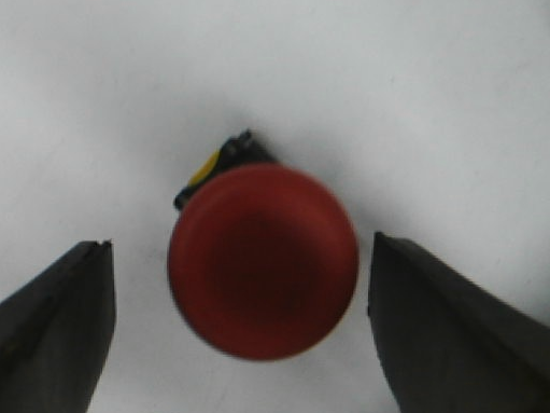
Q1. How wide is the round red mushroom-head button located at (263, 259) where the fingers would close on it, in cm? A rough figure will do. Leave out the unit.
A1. 4

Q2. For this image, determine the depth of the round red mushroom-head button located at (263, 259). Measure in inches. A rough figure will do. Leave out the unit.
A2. 4

